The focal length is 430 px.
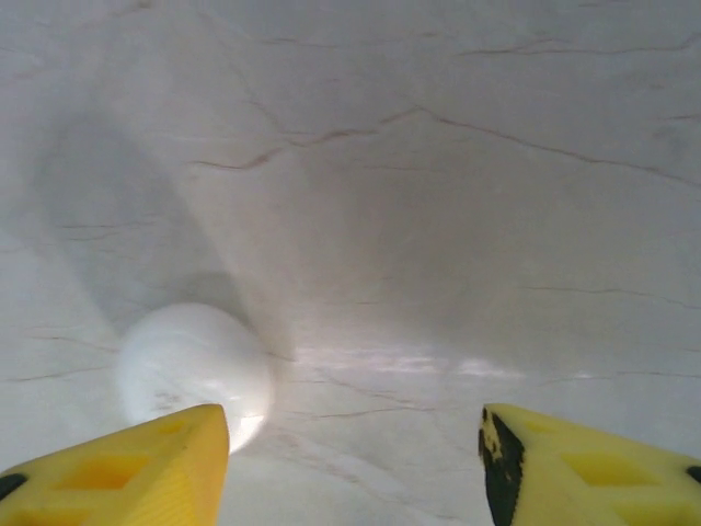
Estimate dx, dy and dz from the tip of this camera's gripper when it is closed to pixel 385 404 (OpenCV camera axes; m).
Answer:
(0.011, 0.008, 0.040)

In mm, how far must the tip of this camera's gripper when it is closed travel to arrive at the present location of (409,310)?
42

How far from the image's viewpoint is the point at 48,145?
0.451 ft

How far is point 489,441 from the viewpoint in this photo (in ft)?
0.285

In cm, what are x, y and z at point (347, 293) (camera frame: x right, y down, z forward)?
(0.1, 0.8, 12.7)

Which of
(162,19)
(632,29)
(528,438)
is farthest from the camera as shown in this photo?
(162,19)

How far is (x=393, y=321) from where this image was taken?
126 millimetres

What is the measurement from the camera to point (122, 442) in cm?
7.3

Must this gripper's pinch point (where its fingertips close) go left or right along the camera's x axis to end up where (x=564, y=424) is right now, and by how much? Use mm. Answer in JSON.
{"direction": "right", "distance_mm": 38}

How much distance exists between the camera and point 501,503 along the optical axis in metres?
0.081

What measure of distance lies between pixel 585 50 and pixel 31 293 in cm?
18.7

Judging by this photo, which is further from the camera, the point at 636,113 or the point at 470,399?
the point at 470,399

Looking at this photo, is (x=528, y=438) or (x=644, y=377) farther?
(x=644, y=377)

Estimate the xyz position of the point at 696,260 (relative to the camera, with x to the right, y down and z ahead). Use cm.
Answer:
(8.6, -0.1, 10.5)

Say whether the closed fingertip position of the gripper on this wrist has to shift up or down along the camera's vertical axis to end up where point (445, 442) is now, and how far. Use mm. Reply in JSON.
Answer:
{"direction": "down", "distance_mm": 19}

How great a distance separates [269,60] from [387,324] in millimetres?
81

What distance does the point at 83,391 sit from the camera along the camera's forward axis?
15.9 centimetres

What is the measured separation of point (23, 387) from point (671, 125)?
22.6 centimetres

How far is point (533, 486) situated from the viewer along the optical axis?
0.067 metres

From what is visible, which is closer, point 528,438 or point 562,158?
point 528,438

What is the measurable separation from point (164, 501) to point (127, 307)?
3.78 inches

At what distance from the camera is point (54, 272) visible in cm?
14.9

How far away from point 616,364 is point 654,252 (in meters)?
0.031

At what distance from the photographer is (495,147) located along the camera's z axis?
0.109 metres

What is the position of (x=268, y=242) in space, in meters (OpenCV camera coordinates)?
(-0.023, -0.007, 0.129)

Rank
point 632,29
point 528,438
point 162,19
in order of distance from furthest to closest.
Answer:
point 162,19 → point 632,29 → point 528,438
